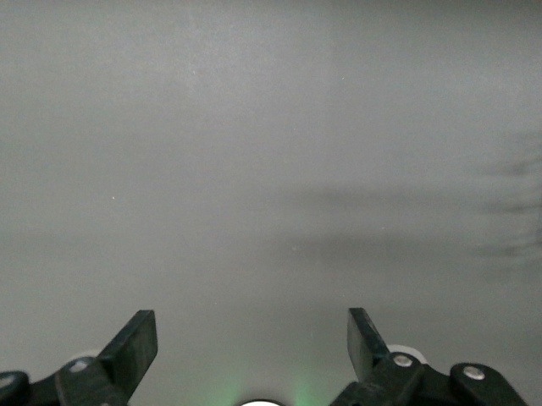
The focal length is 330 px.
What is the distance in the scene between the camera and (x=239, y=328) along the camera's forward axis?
62.5cm

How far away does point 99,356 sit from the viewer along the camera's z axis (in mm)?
114

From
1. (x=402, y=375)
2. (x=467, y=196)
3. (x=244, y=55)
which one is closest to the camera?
(x=402, y=375)

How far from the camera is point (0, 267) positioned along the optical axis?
60.0cm

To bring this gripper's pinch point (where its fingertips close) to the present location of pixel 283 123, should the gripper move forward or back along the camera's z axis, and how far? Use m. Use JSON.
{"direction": "forward", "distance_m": 0.356}

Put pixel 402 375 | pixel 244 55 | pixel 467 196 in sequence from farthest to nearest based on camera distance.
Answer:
pixel 467 196
pixel 244 55
pixel 402 375

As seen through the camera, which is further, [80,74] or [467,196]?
[467,196]

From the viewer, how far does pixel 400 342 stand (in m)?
0.625

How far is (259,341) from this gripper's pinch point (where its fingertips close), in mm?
507

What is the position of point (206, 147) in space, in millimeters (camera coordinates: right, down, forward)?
(-110, -96, 534)

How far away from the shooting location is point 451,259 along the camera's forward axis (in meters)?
0.578

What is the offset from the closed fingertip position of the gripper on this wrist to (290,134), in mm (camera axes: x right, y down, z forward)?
(37, -177, 361)

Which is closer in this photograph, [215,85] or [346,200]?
[215,85]

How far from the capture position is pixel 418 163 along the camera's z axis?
1.752 ft

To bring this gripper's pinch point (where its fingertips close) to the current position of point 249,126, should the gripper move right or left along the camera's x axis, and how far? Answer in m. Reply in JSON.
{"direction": "left", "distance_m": 0.028}

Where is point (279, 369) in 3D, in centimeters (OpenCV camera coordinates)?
(1.2, 32.3, 64.8)

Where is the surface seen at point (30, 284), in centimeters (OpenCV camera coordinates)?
(-45.4, 14.6, 60.9)

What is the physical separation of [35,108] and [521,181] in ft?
2.630

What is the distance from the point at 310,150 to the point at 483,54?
0.960 feet

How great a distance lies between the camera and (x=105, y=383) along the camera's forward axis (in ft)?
0.302

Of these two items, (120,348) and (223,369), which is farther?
(223,369)

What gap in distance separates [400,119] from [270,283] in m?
0.355

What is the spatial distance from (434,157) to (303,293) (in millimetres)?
322

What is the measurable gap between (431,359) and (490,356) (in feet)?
0.370

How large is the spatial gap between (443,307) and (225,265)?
1.341 ft

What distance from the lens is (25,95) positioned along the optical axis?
0.517 m

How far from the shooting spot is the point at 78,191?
1.831ft
